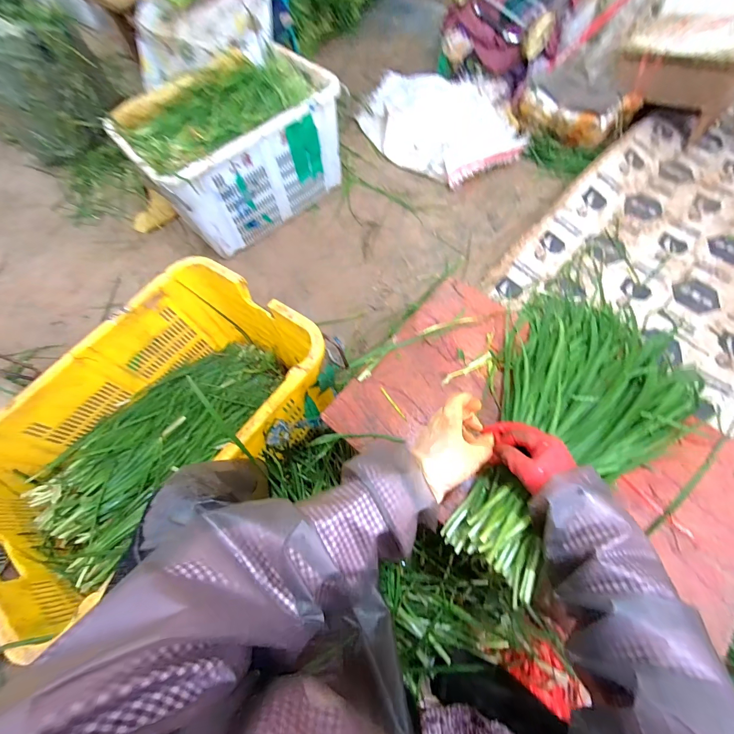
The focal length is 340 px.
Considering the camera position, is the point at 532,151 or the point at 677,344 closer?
the point at 677,344

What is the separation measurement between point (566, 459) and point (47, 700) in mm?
457

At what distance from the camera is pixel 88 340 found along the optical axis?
73.7cm

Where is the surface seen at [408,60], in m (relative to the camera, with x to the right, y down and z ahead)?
(0.246, -1.809, 1.987)

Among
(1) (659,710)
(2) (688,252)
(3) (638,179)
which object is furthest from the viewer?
(3) (638,179)

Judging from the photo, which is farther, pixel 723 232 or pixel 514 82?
pixel 514 82

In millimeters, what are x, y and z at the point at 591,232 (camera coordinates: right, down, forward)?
(805, -482, 1205)

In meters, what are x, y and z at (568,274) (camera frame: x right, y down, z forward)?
(0.668, -0.307, 1.118)

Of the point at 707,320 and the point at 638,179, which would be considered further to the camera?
the point at 638,179

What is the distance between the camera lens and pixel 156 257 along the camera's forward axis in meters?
1.374

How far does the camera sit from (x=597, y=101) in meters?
1.300

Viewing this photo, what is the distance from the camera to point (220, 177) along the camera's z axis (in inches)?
41.67

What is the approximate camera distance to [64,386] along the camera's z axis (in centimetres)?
73.8

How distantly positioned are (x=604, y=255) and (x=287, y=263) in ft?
3.733

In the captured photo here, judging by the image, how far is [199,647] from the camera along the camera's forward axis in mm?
222

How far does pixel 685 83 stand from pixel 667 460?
162.1cm

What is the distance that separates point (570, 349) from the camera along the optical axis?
553 mm

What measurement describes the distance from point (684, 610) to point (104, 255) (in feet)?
6.153

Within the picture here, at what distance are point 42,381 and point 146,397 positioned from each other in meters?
0.220

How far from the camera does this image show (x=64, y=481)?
0.702 m

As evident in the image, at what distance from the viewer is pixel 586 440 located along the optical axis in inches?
18.50

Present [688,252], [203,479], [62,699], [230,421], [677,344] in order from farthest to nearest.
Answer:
[688,252]
[677,344]
[230,421]
[203,479]
[62,699]

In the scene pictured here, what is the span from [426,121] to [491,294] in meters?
1.022
